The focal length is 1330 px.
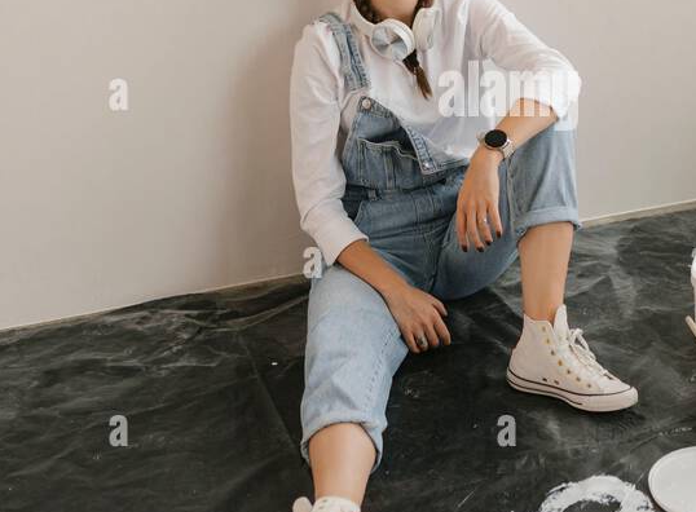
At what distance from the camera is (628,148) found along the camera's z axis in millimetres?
2491

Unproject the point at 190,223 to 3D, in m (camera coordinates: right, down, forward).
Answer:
(-0.27, -0.06, 2.37)

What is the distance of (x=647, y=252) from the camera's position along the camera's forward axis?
7.83 feet

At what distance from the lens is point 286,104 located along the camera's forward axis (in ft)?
7.64

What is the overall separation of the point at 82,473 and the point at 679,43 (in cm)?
131

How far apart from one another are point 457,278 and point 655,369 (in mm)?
368

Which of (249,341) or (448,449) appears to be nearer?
(448,449)

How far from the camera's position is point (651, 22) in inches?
94.7

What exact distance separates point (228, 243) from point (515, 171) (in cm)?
59

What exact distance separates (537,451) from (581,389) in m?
0.13

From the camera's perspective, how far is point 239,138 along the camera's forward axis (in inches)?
91.7

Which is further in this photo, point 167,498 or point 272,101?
point 272,101

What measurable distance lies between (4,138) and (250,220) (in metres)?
0.43

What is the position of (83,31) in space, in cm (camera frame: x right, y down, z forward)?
(-42, -36, 219)

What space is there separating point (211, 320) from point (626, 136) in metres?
0.84

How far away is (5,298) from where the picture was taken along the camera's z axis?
2.34 metres

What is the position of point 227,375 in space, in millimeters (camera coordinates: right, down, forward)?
(-188, 187, 2162)

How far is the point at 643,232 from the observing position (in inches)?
96.8

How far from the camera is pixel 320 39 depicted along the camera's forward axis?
7.01ft

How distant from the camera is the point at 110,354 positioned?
2.26m
